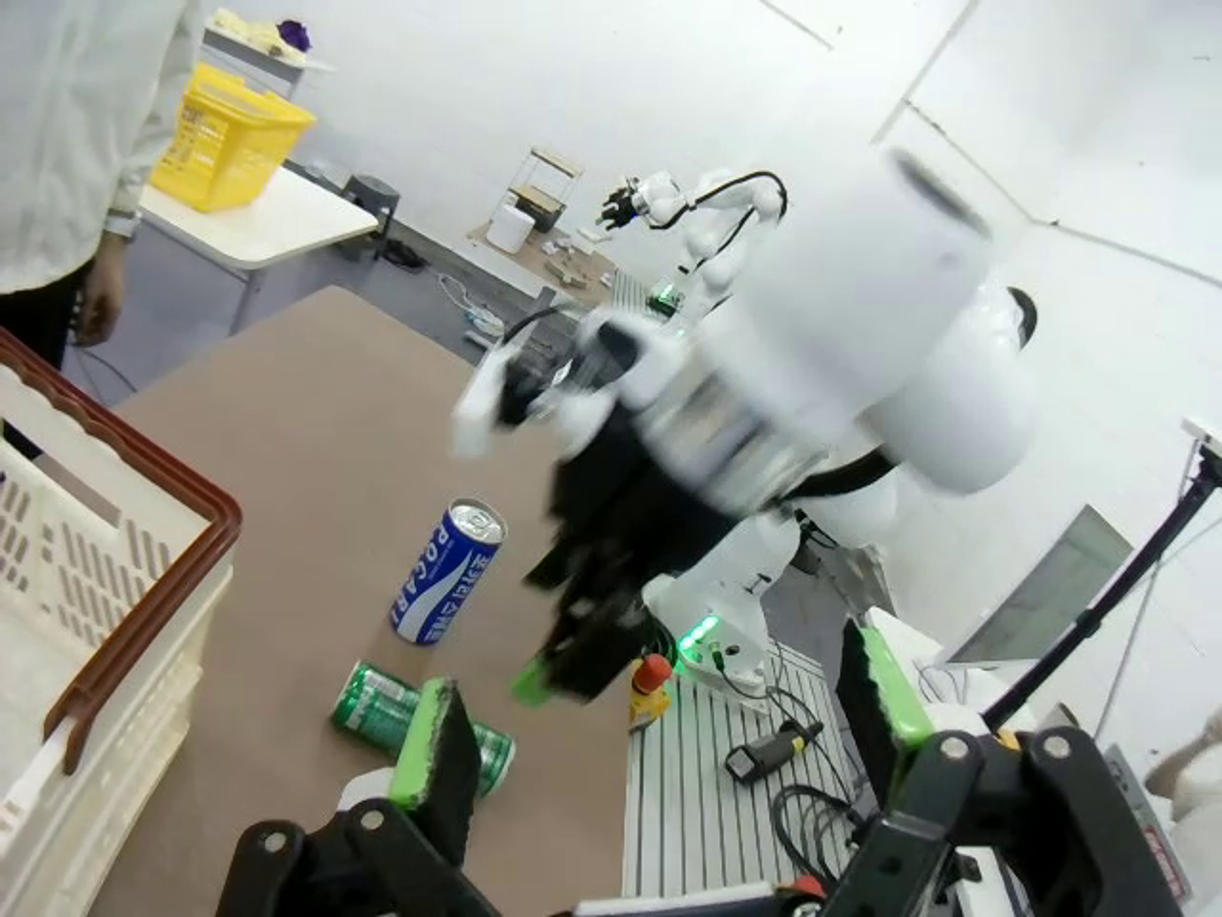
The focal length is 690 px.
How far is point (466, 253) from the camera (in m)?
3.779
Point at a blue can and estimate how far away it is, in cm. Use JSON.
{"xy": [464, 543], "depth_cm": 51.8}
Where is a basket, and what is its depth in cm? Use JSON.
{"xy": [235, 134], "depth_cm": 88.5}
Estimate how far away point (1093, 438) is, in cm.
229.0
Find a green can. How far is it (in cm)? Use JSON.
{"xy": [375, 705], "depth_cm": 44.4}
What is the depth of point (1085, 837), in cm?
6.6
